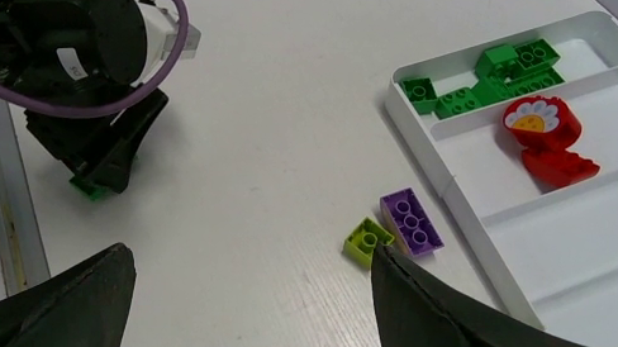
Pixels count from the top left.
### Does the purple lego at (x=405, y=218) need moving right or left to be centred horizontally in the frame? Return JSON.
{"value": "left"}

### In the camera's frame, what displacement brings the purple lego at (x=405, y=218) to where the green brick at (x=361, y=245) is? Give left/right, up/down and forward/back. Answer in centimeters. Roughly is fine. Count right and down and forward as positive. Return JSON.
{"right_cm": -4, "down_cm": 2, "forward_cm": -1}

